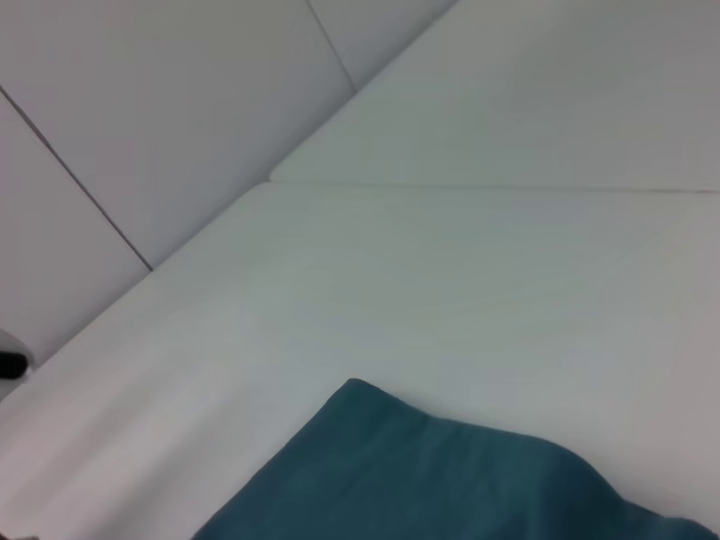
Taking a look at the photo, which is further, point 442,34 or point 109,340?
point 442,34

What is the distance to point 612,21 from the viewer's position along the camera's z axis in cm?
75.0

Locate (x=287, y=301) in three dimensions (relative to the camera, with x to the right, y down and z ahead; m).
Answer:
(-0.064, 0.028, 0.635)

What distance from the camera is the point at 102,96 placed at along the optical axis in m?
0.832

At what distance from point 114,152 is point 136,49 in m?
0.123

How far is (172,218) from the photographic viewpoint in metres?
0.903

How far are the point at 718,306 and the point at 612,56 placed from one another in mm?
380

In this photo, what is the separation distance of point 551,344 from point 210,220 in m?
0.600

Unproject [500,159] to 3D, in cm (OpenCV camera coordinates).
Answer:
(12.4, -9.8, 63.6)

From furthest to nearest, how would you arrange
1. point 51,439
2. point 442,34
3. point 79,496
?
point 442,34, point 51,439, point 79,496

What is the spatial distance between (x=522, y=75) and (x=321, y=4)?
353 mm

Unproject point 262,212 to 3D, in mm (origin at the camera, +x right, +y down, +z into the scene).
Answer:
(-115, -68, 845)

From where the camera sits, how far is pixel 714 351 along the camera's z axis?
0.359m

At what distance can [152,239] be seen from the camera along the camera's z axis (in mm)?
891

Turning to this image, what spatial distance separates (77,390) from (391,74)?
0.581m

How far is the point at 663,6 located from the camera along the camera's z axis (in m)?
0.715

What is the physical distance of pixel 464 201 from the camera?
0.609 metres

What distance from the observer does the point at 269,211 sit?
837 mm

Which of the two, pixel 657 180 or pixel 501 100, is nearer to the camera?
pixel 657 180

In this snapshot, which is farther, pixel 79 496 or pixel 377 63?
pixel 377 63

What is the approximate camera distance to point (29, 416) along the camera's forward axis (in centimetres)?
73.1

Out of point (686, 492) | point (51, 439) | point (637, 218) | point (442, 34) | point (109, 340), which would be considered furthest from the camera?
point (442, 34)

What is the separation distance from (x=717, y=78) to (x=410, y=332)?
0.314 m
